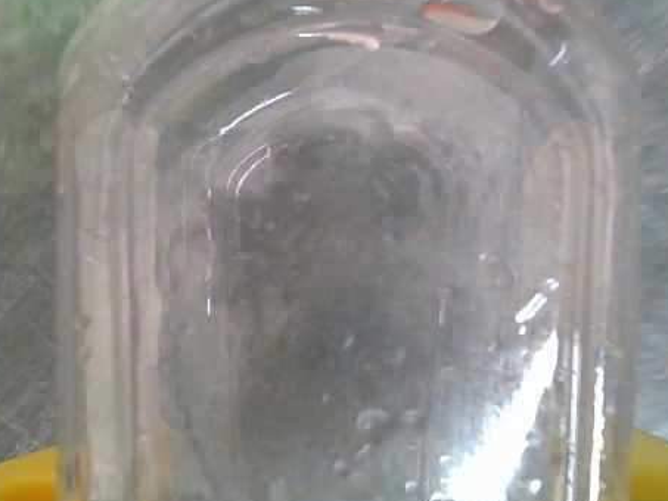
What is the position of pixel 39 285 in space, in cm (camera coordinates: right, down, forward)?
(-7.4, 0.9, 14.5)

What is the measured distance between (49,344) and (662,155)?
0.533 feet

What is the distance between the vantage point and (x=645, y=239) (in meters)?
0.147

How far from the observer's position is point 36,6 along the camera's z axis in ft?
0.310

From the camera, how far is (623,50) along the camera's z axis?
0.150 m

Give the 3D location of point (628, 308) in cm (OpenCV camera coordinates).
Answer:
(7.4, 1.4, 14.6)

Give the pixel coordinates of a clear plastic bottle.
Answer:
(350,276)

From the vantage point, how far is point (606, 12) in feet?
0.494

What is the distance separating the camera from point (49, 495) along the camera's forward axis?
6.8 cm

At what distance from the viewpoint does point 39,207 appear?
146 mm

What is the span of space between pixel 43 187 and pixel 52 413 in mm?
56

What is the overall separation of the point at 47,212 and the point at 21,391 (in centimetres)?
4.4

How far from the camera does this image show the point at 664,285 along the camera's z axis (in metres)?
0.147

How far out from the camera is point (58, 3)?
95 mm

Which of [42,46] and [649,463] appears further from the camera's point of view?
[42,46]

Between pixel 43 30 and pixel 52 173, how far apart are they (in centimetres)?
5.1
